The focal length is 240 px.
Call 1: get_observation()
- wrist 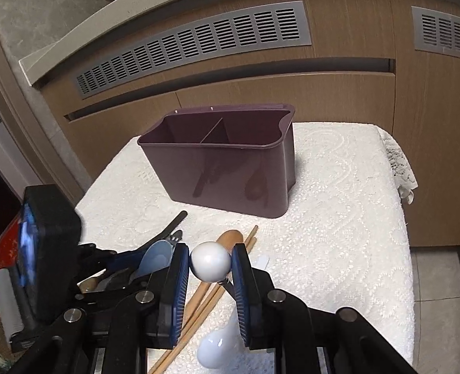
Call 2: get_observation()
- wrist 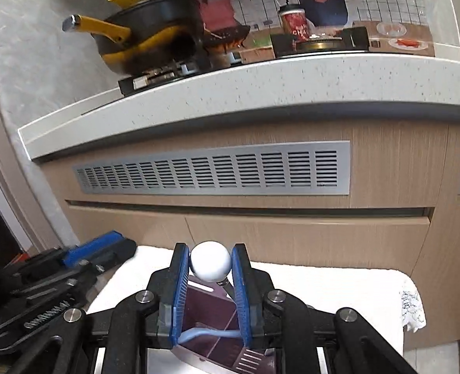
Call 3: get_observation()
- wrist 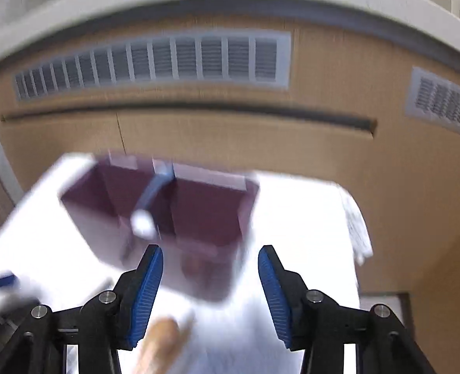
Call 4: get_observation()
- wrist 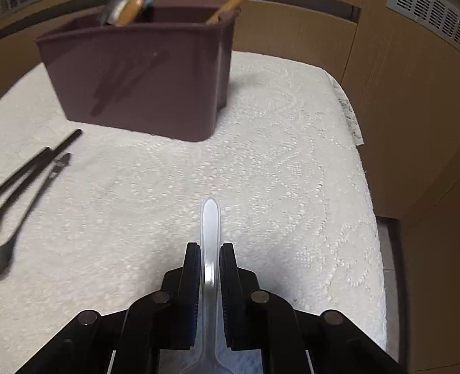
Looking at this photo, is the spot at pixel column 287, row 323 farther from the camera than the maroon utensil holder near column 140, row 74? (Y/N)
N
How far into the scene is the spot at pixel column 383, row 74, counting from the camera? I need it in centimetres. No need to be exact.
Roughly 33 cm
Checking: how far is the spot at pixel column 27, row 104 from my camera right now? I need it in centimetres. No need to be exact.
Roughly 24 cm
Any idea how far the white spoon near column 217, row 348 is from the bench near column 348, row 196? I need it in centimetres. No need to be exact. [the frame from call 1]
Roughly 23 cm
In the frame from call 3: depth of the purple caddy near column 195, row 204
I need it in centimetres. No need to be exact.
Roughly 24 cm
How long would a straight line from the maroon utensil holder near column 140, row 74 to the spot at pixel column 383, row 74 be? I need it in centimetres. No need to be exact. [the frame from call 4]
Roughly 40 cm
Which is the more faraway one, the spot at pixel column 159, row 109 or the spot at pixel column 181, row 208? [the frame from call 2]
The spot at pixel column 181, row 208
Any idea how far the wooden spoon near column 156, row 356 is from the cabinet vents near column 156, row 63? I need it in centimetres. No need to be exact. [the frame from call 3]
Roughly 37 cm
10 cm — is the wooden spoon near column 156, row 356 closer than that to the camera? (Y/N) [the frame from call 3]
N
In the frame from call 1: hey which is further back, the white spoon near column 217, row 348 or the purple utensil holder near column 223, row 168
The purple utensil holder
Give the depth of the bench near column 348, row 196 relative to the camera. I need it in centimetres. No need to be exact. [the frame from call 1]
Roughly 28 cm
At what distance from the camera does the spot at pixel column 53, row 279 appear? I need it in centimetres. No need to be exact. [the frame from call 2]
Roughly 12 cm
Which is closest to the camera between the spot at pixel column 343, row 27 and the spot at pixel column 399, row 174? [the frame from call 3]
The spot at pixel column 343, row 27
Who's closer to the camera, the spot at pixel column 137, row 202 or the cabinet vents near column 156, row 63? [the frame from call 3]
The spot at pixel column 137, row 202
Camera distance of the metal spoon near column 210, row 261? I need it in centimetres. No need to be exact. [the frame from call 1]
Roughly 11 cm
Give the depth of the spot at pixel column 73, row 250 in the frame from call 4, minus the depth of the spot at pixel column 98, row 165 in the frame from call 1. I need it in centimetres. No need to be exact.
-60 cm
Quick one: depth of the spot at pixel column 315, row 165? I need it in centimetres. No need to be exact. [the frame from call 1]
Roughly 33 cm
